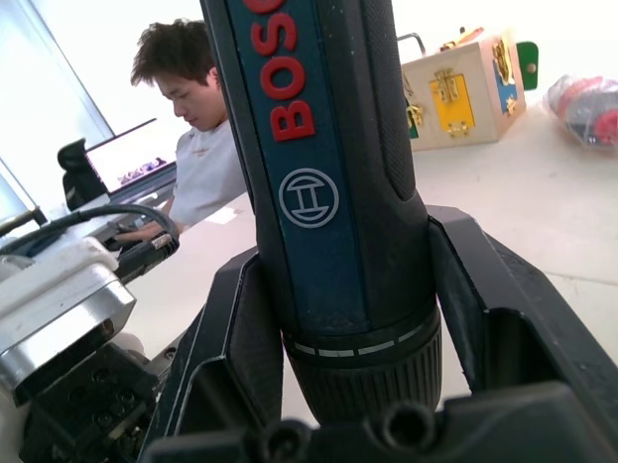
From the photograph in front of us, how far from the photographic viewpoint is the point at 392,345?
80 millimetres

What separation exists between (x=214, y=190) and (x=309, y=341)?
0.913m

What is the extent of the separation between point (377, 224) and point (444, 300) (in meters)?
0.022

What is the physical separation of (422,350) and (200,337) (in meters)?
0.047

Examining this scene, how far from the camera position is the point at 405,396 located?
0.086 meters

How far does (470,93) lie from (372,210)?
1.620 feet

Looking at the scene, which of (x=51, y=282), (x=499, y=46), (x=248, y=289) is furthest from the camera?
(x=499, y=46)

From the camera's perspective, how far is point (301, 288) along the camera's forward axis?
7.8 cm

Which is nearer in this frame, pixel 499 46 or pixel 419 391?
pixel 419 391

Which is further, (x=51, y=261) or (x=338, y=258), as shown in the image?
(x=51, y=261)

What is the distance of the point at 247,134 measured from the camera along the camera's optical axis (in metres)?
0.071

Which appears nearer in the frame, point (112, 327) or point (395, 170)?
point (395, 170)

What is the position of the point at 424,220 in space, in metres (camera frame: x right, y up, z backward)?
(0.023, 0.002, -0.079)

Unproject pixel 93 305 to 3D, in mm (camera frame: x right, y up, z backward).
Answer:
(-61, -21, -109)

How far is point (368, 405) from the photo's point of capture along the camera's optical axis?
0.086m

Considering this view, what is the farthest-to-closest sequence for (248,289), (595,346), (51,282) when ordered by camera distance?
(51,282), (248,289), (595,346)

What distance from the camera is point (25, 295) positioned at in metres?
0.106

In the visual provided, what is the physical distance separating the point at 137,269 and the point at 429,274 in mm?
104

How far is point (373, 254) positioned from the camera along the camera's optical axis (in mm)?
74

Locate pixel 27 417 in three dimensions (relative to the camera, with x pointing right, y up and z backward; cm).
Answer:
(-9.5, -6.3, -13.0)

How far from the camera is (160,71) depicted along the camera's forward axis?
90.1 cm

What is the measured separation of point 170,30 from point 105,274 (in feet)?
3.081

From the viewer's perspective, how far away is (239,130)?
7.2cm
